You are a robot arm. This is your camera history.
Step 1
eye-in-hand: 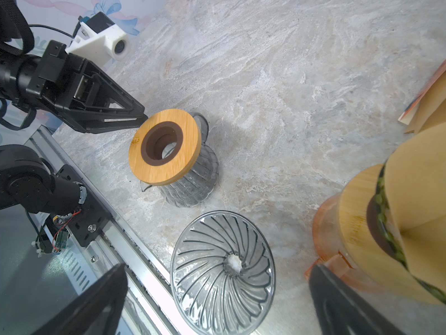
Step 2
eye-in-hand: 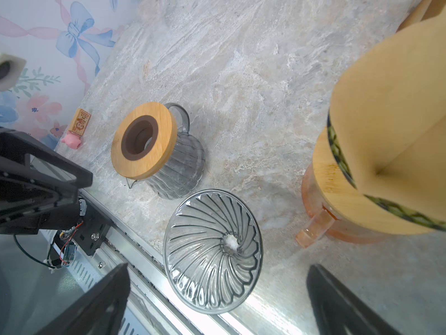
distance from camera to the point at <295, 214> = 247 millimeters
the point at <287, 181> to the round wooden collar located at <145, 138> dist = 201 millimeters
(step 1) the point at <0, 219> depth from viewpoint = 430 millimeters
